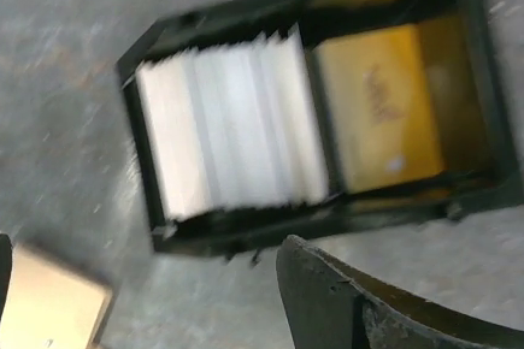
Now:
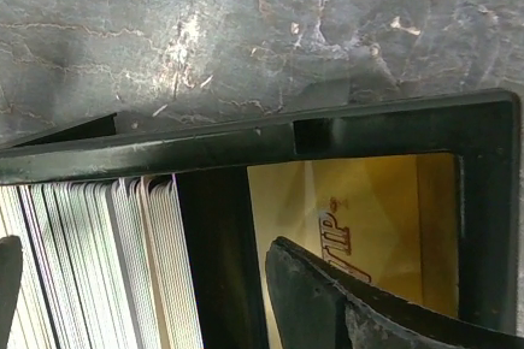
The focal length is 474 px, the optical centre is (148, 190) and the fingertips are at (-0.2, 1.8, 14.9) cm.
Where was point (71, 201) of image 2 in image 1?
[229, 56]
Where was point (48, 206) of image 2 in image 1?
[213, 62]
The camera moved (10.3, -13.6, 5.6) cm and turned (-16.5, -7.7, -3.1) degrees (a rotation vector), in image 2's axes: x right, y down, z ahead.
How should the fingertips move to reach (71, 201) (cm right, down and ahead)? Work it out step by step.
Match in image 1: (229, 56)
Lens distortion: small
Without the rotation = (229, 56) rotated by (16.5, 7.7, 3.1) degrees = (326, -111)
Disparity in y = -111 - 201 = -312 px
Pixels from centre = -111 - 190 = -301 px
Depth = (focal length · move down - pixels from centre · move ahead) / disparity = (474 · (-13.6) - (-301) · 5.6) / (-312) = (-6446.4 - (-1685.6)) / (-312) = -4760.8 / (-312) = 15.3 cm
Right of the camera = (x - centre x) · depth / focal length = (71 - 148) · 15.3 / 474 = -2.5 cm
Down from the camera = (y - centre y) · depth / focal length = (201 - 190) · 15.3 / 474 = 0.4 cm
From the fingertips = (right, down, depth) - fingertips = (-2.5, 0.4, 15.3) - (-0.2, 1.8, 14.9) = (-2.3, -1.4, 0.4) cm
Would closing now pinch that exact spot? maybe
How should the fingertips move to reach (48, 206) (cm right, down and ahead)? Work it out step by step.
Match in image 1: (213, 62)
Lens distortion: small
Without the rotation = (213, 62) rotated by (16.5, 7.7, 3.1) degrees = (306, -103)
Disparity in y = -103 - 206 = -309 px
Pixels from centre = -103 - 190 = -293 px
Depth = (focal length · move down - pixels from centre · move ahead) / disparity = (474 · (-13.6) - (-293) · 5.6) / (-309) = (-6446.4 - (-1640.8)) / (-309) = -4805.6 / (-309) = 15.6 cm
Right of the camera = (x - centre x) · depth / focal length = (48 - 148) · 15.6 / 474 = -3.3 cm
Down from the camera = (y - centre y) · depth / focal length = (206 - 190) · 15.6 / 474 = 0.5 cm
From the fingertips = (right, down, depth) - fingertips = (-3.3, 0.5, 15.6) - (-0.2, 1.8, 14.9) = (-3.1, -1.3, 0.7) cm
Would closing now pinch that exact spot? maybe
